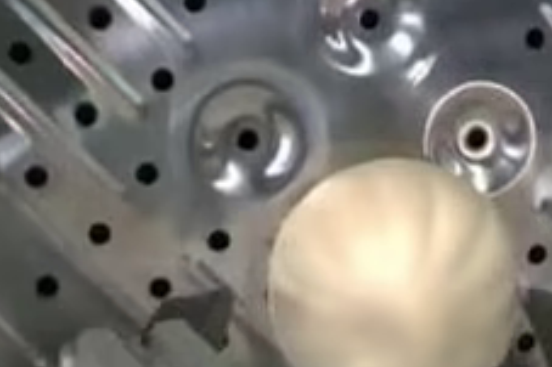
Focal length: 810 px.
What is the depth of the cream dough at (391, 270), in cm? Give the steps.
Real span ≈ 7.4 cm
Opposite edges: (271, 270), (511, 270)
Span in the image = 511 - 271 = 240 px
Depth = focal length · real span / span in the image = 810 · 7.4 / 240 = 25.0 cm
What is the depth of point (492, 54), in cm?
25.4
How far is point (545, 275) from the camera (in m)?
0.272
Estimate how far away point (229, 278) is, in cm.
25.2
